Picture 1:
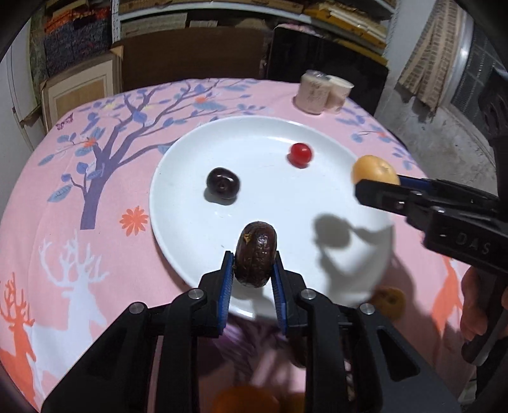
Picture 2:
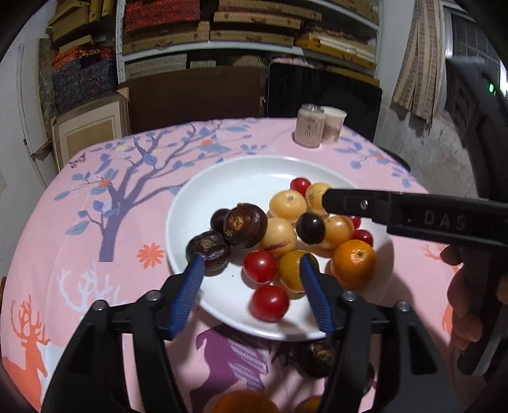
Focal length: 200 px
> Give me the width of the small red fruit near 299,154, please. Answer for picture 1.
0.031 m.
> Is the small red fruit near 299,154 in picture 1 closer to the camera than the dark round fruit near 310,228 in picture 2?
No.
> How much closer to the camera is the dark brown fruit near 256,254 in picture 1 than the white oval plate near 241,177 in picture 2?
0.177 m.
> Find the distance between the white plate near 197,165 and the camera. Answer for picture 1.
0.208 m.
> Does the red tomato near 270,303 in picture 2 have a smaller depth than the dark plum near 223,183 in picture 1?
Yes.
